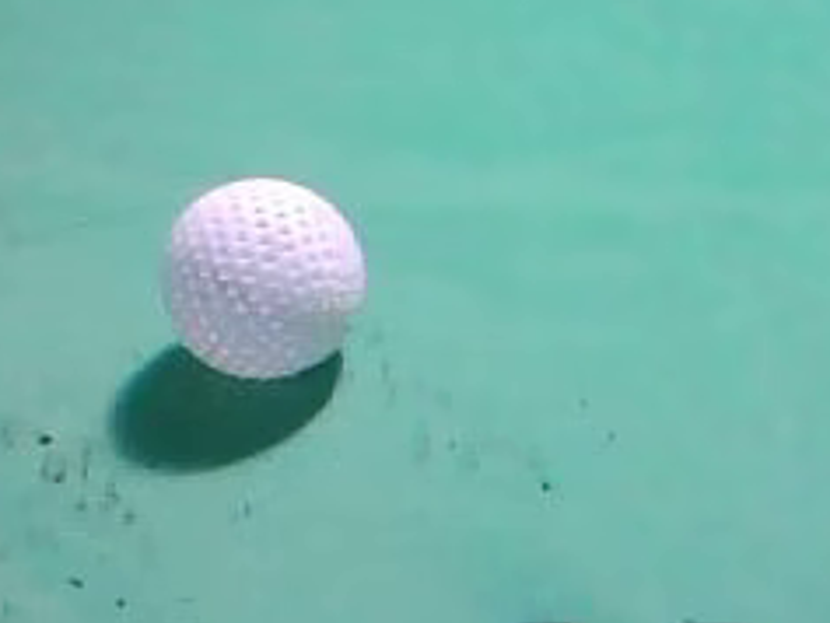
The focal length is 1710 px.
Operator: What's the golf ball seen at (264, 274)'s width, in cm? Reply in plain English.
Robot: The width of the golf ball seen at (264, 274) is 3.8 cm.
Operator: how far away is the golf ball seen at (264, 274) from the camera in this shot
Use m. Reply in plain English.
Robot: Measured from the camera, the golf ball seen at (264, 274) is 0.324 m away.
